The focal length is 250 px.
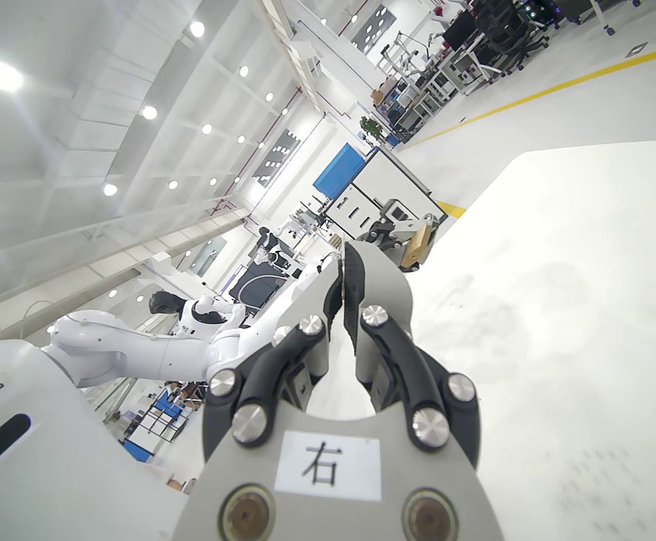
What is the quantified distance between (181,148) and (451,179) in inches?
176.14

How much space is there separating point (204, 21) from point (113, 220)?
10.823 ft

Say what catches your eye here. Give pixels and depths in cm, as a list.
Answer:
- padlock [419, 245]: 25.3 cm

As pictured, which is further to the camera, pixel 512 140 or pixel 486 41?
pixel 486 41

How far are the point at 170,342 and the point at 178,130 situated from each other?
4.687 m

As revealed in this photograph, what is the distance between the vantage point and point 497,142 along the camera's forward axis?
241.9 cm

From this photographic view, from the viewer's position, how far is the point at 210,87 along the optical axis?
12.772 ft

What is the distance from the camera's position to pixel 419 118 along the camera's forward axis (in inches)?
221.93

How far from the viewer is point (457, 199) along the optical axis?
2.373m

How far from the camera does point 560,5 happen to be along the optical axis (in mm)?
2352

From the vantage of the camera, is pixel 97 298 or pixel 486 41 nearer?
pixel 486 41

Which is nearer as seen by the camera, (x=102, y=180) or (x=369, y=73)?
(x=102, y=180)

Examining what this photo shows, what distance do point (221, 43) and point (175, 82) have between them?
99.7 centimetres

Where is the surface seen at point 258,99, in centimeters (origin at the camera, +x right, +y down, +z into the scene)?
(-169.6, -341.9, 512.5)

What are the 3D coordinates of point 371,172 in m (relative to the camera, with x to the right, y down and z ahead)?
(0.297, -0.714, 2.059)

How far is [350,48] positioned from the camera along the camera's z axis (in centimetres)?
488.6

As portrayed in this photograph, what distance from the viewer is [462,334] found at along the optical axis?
369 mm

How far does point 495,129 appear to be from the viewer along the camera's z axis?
8.640ft
